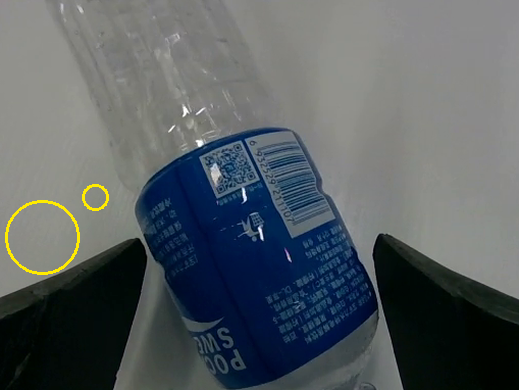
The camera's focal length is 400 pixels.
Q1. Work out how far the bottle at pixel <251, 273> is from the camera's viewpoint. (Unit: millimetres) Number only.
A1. 109

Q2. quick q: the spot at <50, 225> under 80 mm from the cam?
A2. no

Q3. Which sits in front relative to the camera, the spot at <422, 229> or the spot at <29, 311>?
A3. spot at <29, 311>

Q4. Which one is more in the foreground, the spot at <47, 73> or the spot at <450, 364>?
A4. spot at <450, 364>

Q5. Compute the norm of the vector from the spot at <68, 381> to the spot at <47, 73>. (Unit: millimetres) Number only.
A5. 154

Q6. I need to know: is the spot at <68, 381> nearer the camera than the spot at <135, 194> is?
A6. yes

